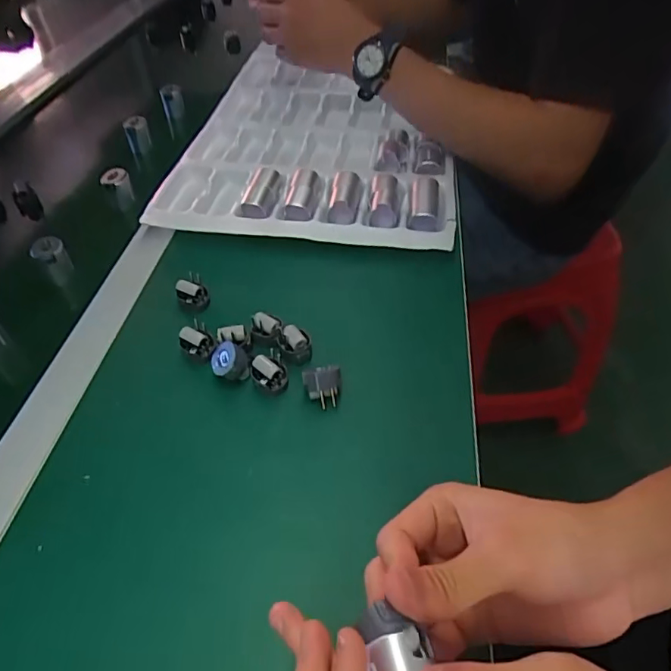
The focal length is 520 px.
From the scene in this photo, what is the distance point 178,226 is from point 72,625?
0.352 m

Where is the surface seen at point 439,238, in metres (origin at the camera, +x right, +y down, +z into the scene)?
(0.099, -0.093, 0.494)

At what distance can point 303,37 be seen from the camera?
0.685 meters

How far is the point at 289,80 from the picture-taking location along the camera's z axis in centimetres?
70.5

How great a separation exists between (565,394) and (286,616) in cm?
98.8

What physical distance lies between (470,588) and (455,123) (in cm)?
47.0

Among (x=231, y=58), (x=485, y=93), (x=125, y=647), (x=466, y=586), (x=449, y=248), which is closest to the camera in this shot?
(x=466, y=586)

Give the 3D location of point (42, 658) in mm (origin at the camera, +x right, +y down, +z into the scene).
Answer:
(-169, 186, 298)

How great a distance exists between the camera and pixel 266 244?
509mm

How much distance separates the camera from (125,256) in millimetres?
518

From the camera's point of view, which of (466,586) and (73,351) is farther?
(73,351)

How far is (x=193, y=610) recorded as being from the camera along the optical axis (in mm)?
328

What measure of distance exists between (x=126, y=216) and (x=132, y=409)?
0.279 metres

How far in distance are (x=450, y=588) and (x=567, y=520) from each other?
0.065m

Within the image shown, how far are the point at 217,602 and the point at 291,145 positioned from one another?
0.498 meters

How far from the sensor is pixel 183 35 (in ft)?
3.160

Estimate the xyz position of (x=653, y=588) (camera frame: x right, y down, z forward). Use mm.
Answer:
(148, 118, 240)

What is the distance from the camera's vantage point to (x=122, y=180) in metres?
0.570

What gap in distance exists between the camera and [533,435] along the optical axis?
1.123 m

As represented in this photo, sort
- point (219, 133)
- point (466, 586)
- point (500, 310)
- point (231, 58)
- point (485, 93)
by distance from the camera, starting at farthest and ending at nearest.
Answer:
point (231, 58)
point (500, 310)
point (219, 133)
point (485, 93)
point (466, 586)

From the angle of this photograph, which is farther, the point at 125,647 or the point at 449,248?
the point at 449,248

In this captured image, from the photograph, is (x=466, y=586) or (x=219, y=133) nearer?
(x=466, y=586)

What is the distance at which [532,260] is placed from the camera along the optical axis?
32.22 inches
